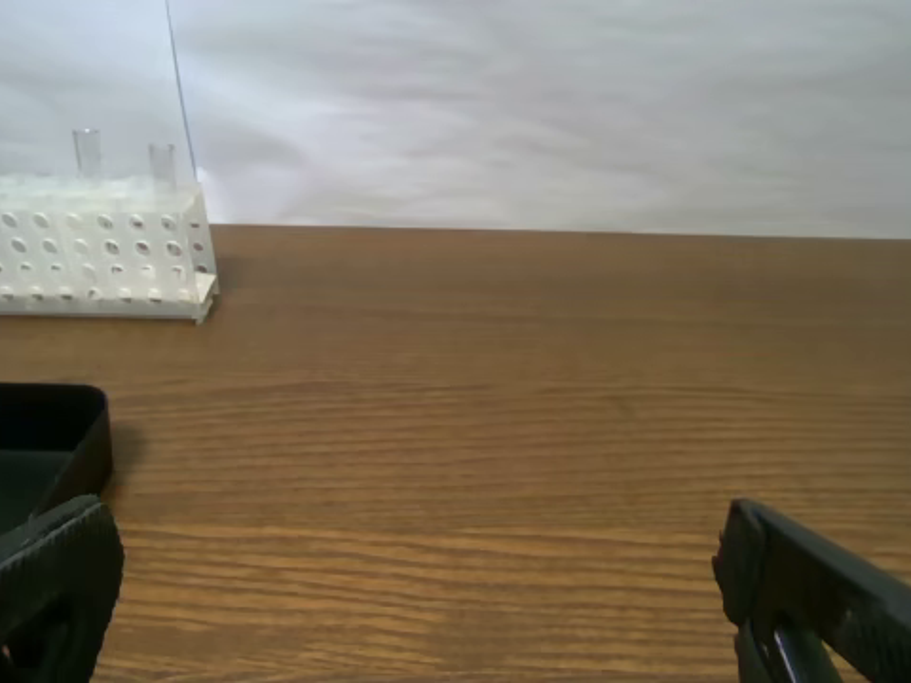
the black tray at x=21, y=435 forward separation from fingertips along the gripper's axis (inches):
7
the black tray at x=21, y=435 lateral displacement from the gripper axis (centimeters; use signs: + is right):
-23
